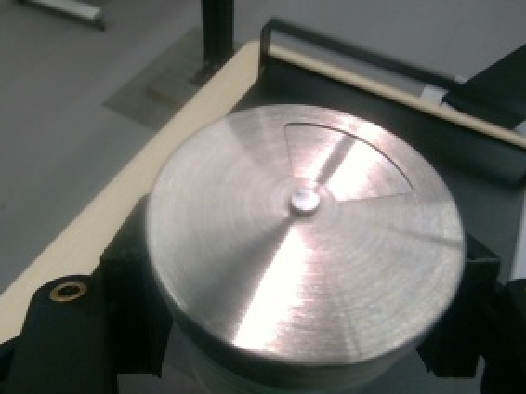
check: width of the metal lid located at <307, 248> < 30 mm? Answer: No.
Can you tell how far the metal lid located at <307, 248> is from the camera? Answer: 0.070 m.
